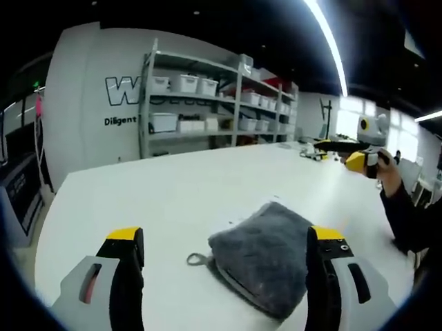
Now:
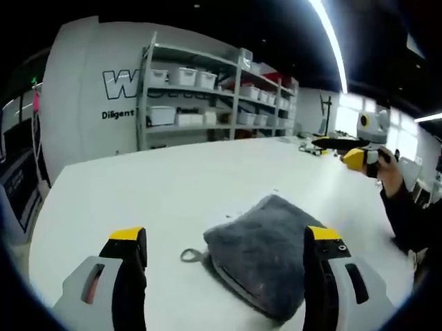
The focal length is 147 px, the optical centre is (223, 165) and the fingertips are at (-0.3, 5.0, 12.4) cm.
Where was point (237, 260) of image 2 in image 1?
[239, 263]
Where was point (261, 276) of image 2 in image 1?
[260, 276]
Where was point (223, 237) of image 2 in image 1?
[225, 242]
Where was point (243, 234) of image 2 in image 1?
[244, 239]
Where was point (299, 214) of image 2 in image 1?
[297, 219]
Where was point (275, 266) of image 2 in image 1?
[274, 269]
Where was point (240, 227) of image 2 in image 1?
[242, 233]
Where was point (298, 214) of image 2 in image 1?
[296, 220]
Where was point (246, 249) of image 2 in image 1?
[247, 253]
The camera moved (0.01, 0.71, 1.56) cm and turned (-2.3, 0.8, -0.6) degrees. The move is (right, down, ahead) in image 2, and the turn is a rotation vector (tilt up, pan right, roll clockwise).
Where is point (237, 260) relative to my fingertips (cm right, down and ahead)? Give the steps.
In image 1: (239, 263)
Lens distortion: too large to triangulate
Depth by eye ~ 15.2 cm
Right of the camera ~ 1.8 cm
Down from the camera ~ 11.6 cm
Offset = (right, down, depth) - fingertips = (1.8, 11.6, 15.2) - (-0.3, 5.0, 12.4) = (2.1, 6.6, 2.8) cm
Between the fingers? no
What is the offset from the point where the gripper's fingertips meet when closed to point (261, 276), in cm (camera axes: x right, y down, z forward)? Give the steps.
In image 1: (260, 276)
Lens distortion: too large to triangulate
Depth by eye ~ 13.1 cm
Right of the camera ~ 4.4 cm
Down from the camera ~ 12.9 cm
Offset = (right, down, depth) - fingertips = (4.4, 12.9, 13.1) - (-0.3, 5.0, 12.4) = (4.7, 7.9, 0.7) cm
Between the fingers? no
